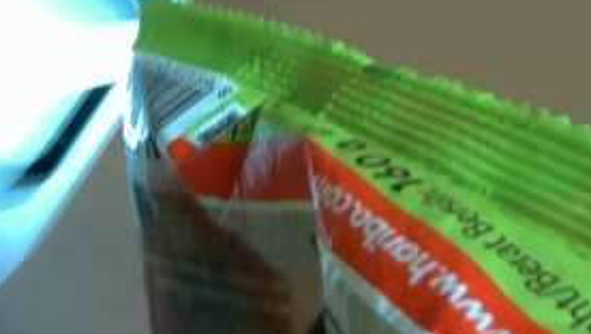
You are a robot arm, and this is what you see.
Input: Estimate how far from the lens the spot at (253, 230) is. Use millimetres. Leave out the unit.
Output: 105
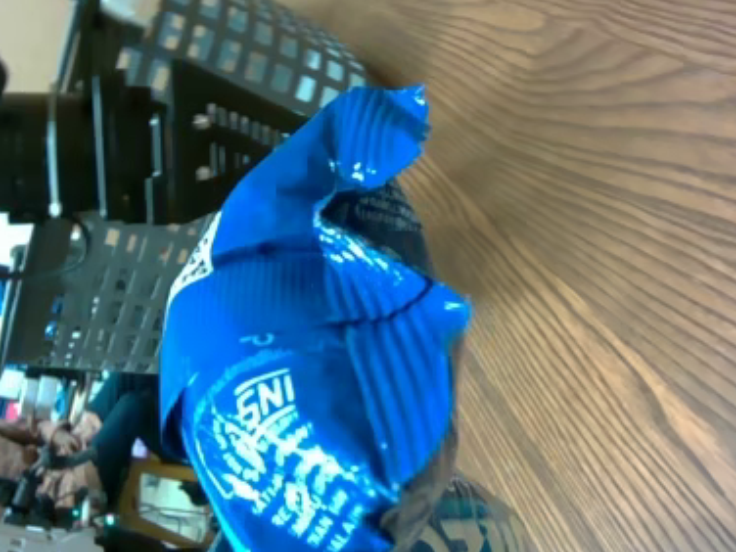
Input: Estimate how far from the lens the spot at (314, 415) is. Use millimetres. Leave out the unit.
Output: 62
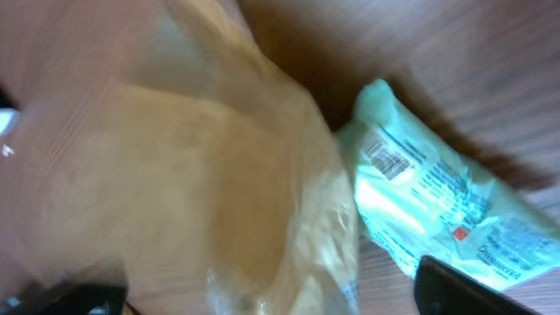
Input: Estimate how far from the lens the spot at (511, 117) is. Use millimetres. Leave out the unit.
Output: 154
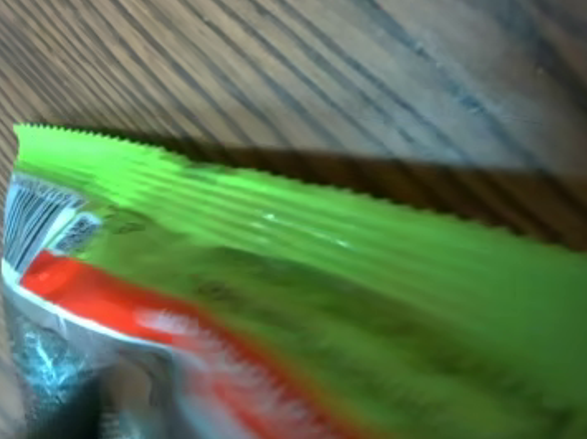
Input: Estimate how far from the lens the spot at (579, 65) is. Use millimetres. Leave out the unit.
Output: 88
